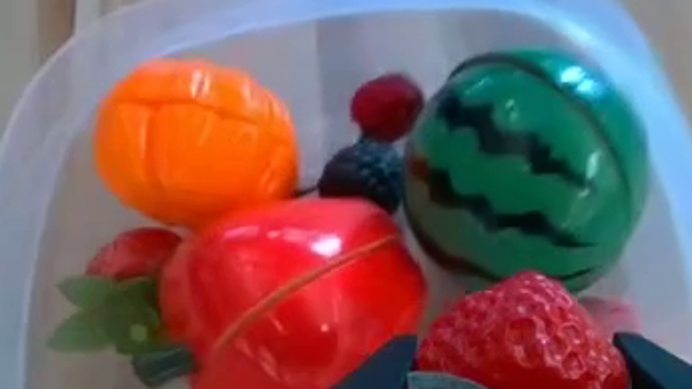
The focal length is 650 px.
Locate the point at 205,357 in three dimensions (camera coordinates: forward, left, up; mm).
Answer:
(142, 29, -35)

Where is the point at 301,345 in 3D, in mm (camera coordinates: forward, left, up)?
(134, 9, -31)

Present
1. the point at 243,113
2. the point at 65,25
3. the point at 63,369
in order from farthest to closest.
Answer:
the point at 65,25
the point at 63,369
the point at 243,113

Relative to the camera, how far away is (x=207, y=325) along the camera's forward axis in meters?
0.14

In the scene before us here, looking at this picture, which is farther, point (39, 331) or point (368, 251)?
point (39, 331)

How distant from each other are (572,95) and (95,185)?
152 mm

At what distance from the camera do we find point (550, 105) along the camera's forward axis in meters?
0.13

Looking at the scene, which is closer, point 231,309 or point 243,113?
point 231,309

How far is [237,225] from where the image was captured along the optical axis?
0.14m

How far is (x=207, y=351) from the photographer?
0.14 meters

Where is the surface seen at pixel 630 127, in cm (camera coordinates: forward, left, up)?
(13.6, -6.2, 1.5)

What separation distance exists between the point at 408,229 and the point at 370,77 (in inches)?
2.85

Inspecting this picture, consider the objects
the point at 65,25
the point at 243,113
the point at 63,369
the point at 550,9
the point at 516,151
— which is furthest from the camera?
the point at 65,25

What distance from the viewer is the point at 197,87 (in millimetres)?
169

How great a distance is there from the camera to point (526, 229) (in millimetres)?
132

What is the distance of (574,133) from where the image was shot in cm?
13.1

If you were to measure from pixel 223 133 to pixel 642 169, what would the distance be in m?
0.10

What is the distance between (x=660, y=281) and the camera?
179mm

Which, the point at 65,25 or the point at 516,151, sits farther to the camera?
the point at 65,25

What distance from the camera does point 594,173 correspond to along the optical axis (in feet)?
0.43

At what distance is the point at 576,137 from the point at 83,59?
6.94 inches

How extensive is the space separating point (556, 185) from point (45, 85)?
0.18 metres

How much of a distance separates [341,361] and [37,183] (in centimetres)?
13.4
